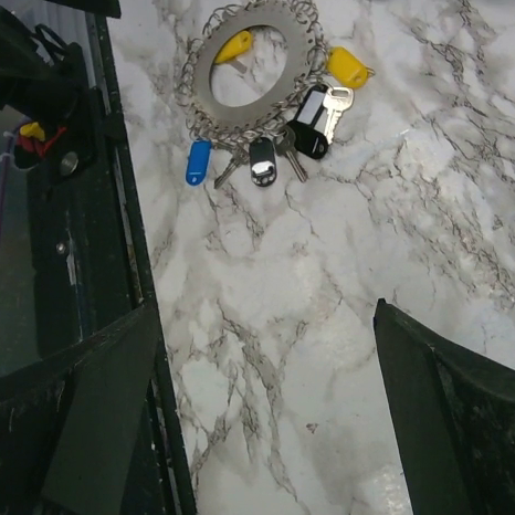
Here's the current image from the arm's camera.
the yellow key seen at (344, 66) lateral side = Right
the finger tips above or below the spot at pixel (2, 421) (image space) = Above
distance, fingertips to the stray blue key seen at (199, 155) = 11.5 inches
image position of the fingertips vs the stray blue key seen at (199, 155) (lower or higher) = Lower
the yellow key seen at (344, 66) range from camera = 14.2 inches
